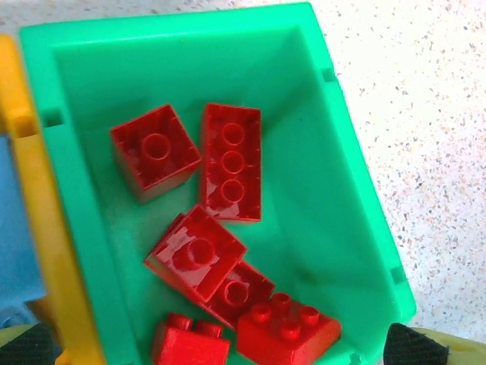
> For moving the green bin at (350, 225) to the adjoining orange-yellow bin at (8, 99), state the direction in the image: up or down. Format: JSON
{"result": "up"}
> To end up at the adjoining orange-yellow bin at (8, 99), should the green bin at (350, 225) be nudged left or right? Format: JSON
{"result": "left"}
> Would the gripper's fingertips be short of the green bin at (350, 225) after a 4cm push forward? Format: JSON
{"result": true}
